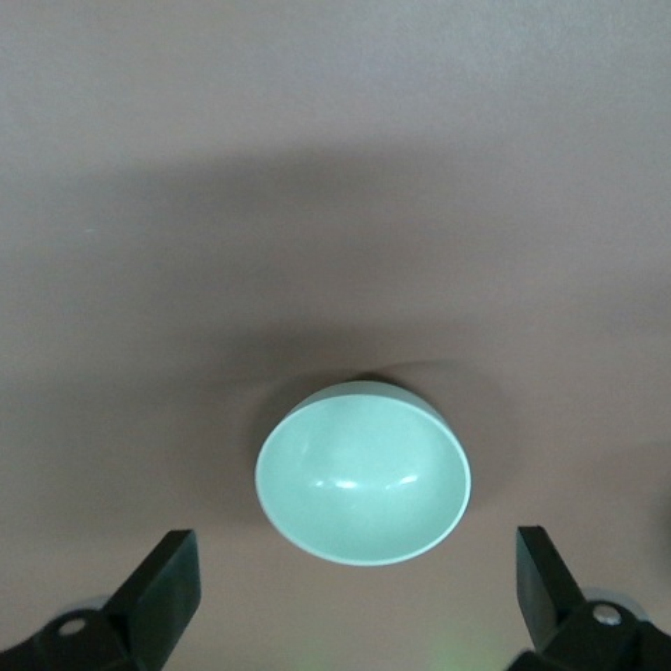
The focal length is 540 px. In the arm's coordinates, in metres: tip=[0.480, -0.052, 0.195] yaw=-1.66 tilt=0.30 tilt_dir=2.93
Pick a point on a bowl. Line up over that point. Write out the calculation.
Bowl: at (365, 481)
Where the gripper would land: (385, 305)
Offset right in the image ~ -0.016 m
Offset up in the image ~ -0.130 m
Image right, in the arm's axes = (cos(yaw), sin(yaw)) = (cos(-1.66), sin(-1.66)) = (-0.089, -0.996)
Image up, in the arm's axes = (-sin(yaw), cos(yaw)) = (0.996, -0.089)
Move = offset right * image right + offset up * image up = -0.016 * (-0.089, -0.996) + (-0.130) * (0.996, -0.089) = (-0.128, 0.028) m
New position = tip + move = (0.480, -0.052) + (-0.128, 0.028) = (0.352, -0.024) m
Length of the move = sqrt((-0.128)**2 + 0.028**2) = 0.131 m
Lined up already (within 0.02 m)? 0.131 >= 0.02, so no
